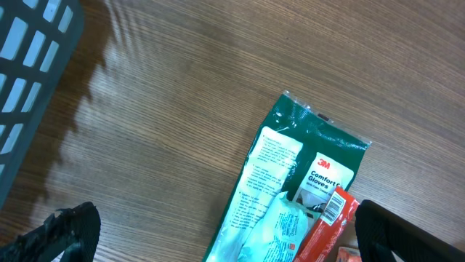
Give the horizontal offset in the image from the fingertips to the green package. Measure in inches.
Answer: Looks like 3.3 inches to the right.
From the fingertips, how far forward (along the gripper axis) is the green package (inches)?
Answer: 6.4 inches in the pointing direction.
